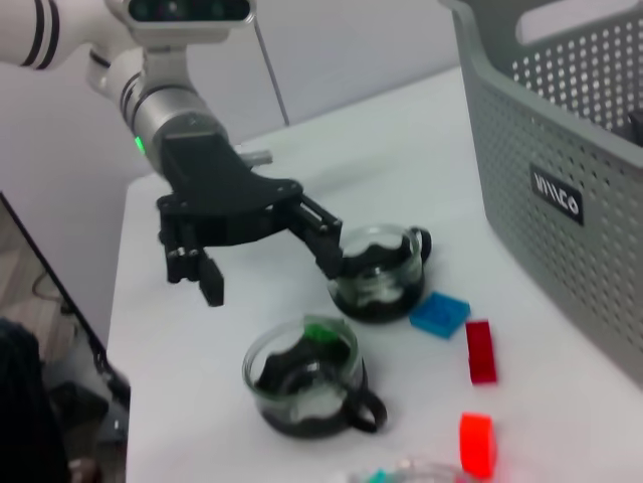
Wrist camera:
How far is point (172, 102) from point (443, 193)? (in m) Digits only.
0.278
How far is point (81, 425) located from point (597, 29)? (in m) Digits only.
1.473
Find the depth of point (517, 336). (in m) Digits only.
0.415
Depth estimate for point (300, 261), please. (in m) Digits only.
0.562
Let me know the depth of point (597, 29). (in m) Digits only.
0.500
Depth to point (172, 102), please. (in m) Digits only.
0.431
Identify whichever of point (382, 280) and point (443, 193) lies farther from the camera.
point (443, 193)
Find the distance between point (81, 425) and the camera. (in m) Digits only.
1.540
